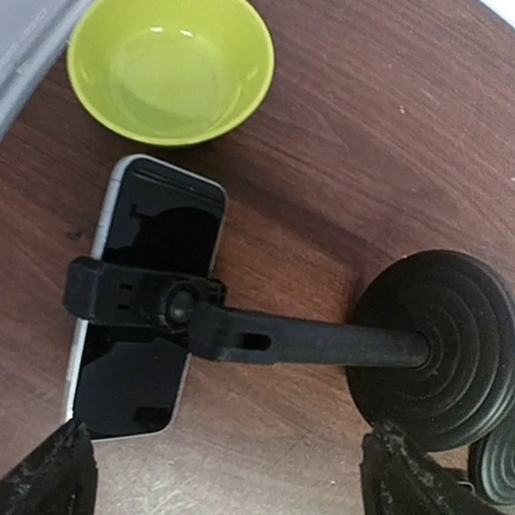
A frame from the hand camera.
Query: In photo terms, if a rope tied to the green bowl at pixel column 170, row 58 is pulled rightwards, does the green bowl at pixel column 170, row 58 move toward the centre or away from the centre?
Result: toward the centre
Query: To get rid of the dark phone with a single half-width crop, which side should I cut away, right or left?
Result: left
